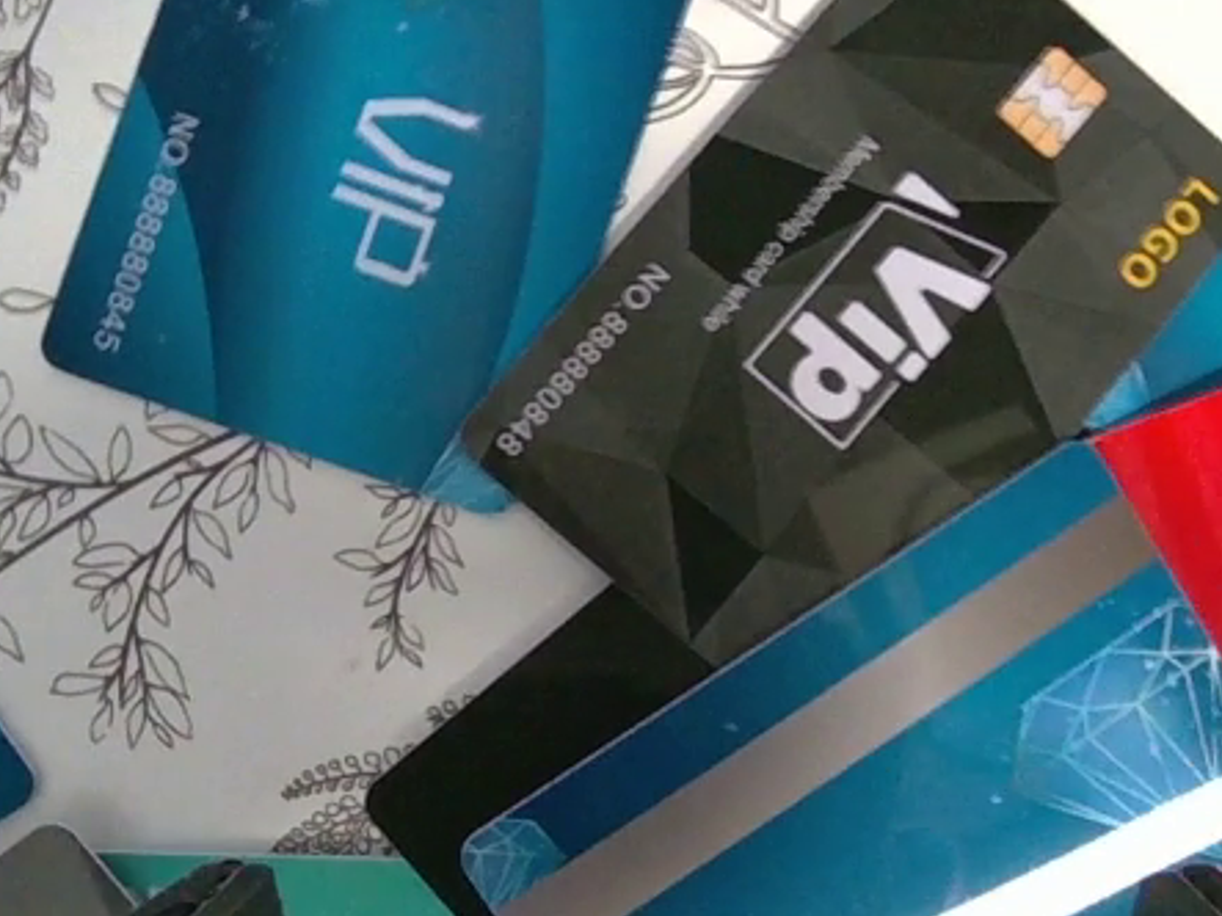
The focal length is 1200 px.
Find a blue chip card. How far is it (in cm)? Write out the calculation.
Location: (373, 144)
Edge pixels: (149, 40), (613, 200)
Size in pixels = √((613 - 149)² + (200 - 40)²) = 491 px
Real size ≈ 5.3 cm
Depth = focal length × real size / size in pixels = 1200 × 5.3 / 491 = 13.0 cm
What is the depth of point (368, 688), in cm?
13.5
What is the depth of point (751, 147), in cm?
13.7
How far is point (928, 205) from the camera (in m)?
0.138
